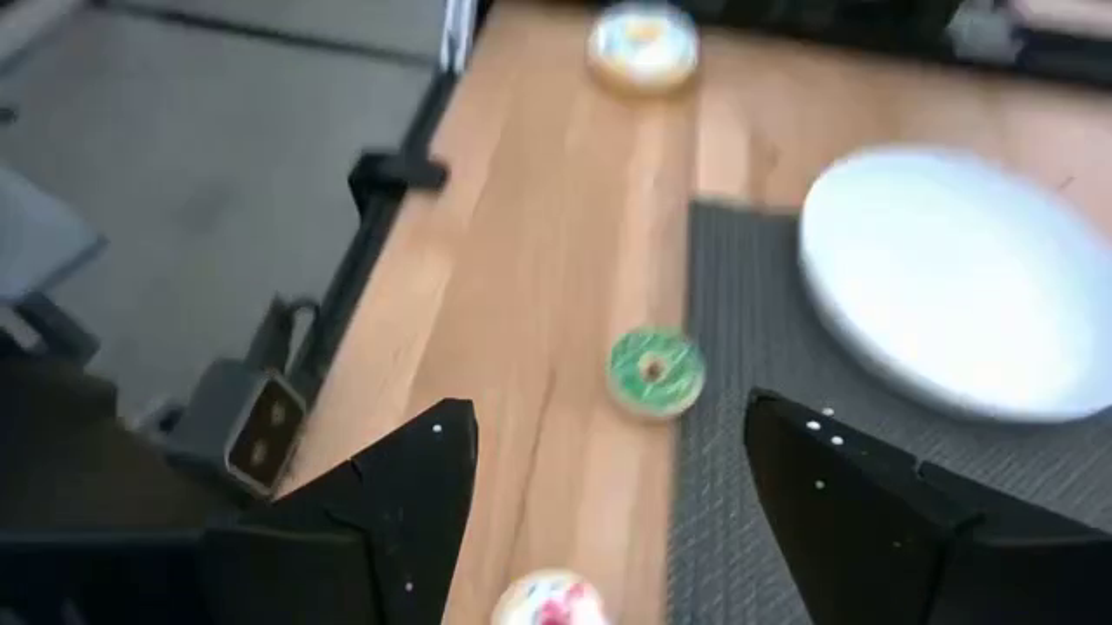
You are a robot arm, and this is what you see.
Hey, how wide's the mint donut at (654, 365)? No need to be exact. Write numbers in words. forty-nine millimetres
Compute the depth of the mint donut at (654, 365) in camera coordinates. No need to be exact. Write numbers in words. two hundred eighty-three millimetres
